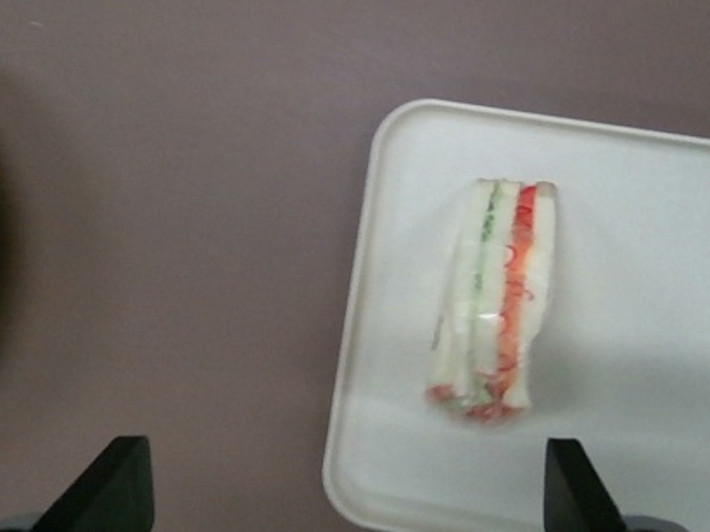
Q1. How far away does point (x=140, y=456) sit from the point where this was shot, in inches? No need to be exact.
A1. 6 in.

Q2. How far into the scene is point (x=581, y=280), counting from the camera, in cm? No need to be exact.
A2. 39 cm.

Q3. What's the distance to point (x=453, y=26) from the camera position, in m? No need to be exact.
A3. 0.39 m.

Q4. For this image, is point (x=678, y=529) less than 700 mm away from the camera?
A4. Yes.

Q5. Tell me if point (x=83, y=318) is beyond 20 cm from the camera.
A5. Yes.

